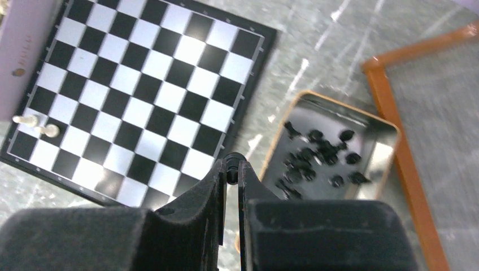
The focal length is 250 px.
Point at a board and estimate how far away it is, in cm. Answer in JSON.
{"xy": [145, 77], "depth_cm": 30.9}
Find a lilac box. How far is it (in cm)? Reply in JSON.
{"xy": [27, 22], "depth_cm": 31.2}
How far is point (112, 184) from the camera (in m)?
0.305
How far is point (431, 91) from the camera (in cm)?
30.2
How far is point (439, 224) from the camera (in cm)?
29.4
